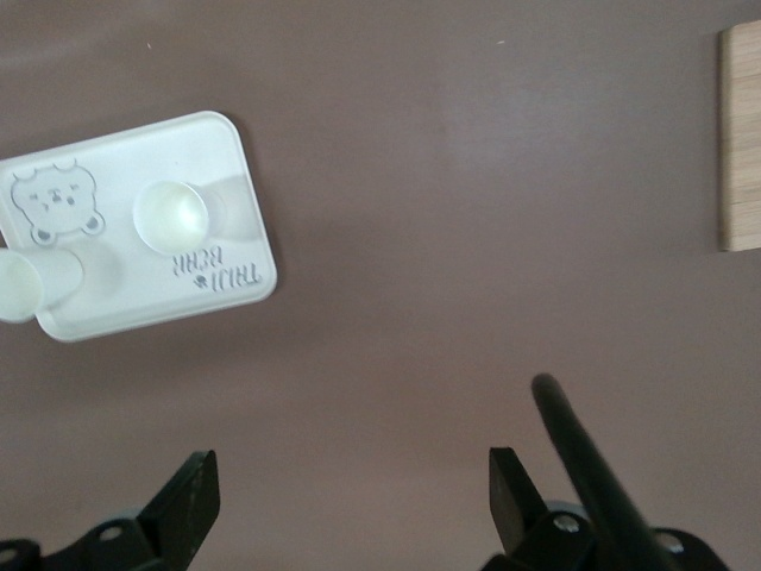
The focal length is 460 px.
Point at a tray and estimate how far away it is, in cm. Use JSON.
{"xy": [144, 156], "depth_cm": 52.9}
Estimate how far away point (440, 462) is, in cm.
60.5
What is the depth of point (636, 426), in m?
0.59
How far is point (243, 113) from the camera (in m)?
0.52
